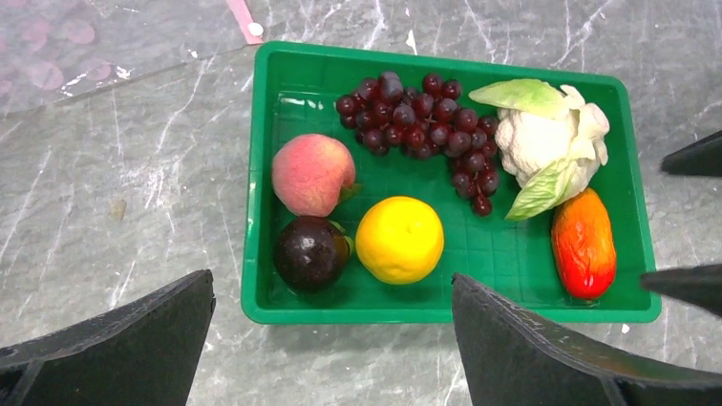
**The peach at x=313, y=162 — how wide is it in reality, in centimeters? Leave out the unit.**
7.0

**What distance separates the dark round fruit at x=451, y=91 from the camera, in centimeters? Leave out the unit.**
38.8

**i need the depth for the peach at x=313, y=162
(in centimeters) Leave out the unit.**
33.6

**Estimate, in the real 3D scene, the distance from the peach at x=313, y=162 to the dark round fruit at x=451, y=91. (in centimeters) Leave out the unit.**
15.6

